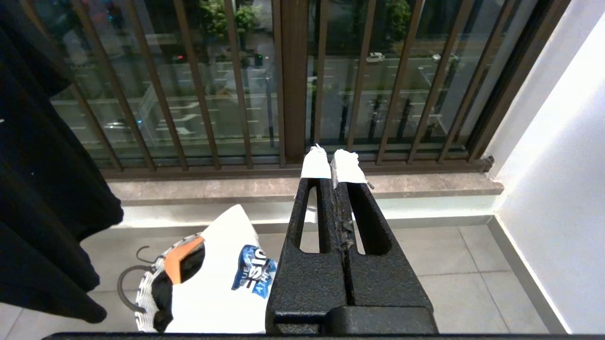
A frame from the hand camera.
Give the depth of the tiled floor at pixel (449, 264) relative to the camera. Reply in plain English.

1.222 m or so.

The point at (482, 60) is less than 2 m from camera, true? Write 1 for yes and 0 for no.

1

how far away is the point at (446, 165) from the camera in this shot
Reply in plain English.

It's about 1.183 m away.

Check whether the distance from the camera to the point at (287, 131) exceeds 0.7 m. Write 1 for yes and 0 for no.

1

